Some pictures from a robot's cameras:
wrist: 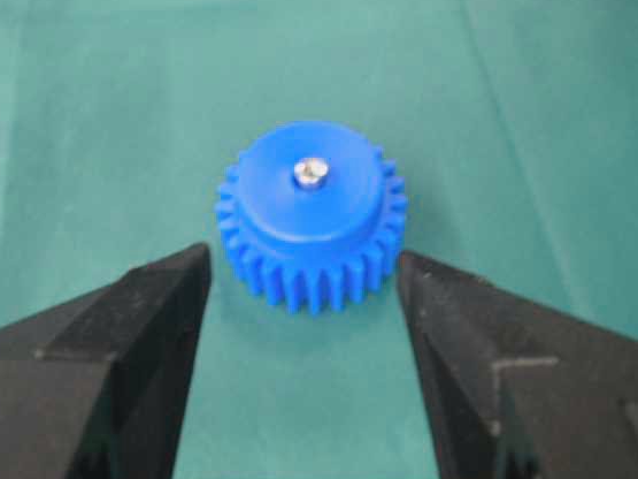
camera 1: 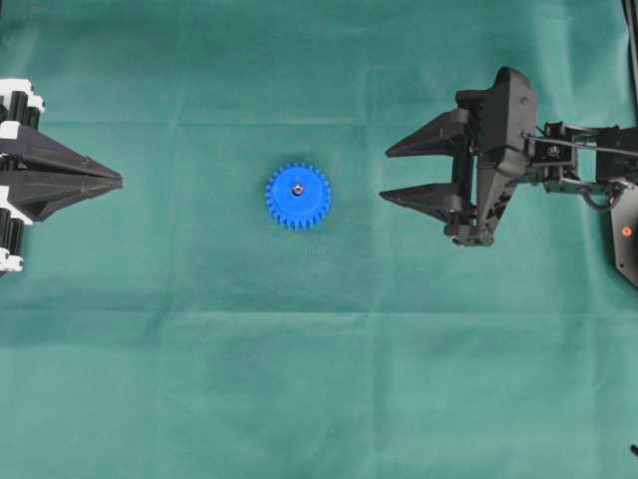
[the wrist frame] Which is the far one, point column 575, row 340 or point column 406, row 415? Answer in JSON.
{"answer": "point column 406, row 415"}
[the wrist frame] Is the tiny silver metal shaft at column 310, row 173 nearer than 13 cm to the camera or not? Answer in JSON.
{"answer": false}
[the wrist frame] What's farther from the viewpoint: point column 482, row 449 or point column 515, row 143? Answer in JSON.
{"answer": "point column 515, row 143"}
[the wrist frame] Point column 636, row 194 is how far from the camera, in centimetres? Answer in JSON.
{"answer_cm": 34.1}
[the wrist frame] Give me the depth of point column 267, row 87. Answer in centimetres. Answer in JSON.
{"answer_cm": 38.2}
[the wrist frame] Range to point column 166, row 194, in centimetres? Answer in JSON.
{"answer_cm": 34.8}
